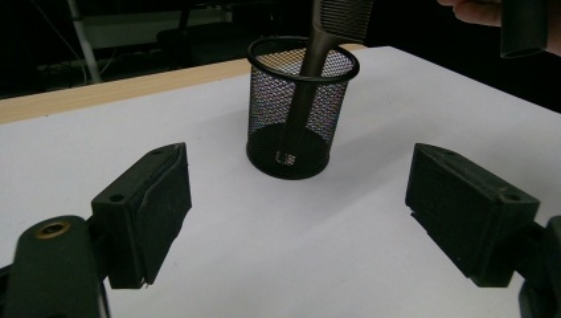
Input: Does the spot at pixel 548,143 appear closer to the camera than the spot at pixel 383,239 in this picture?
Output: No.
Input: Out of the spot at pixel 226,118 and the spot at pixel 355,225, which one is the farther away?
Output: spot at pixel 226,118
Input: From this vantage point, how far off is the spot at pixel 461,298? [meters]
Output: 0.19
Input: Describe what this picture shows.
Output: A black mesh cup with a dark comb in it stands on a white tabletop, with two black gripper jaws in the foreground and part of a hand at the upper right.
Input: Quick one: the point at 299,100 or the spot at pixel 150,194, which is farther out from the camera?
Output: point at 299,100
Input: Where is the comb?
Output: The comb is in the black mesh cup.
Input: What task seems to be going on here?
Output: Putting a comb in or taking it out of a mesh cup
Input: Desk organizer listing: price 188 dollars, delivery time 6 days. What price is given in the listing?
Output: The listed price is 188 dollars.
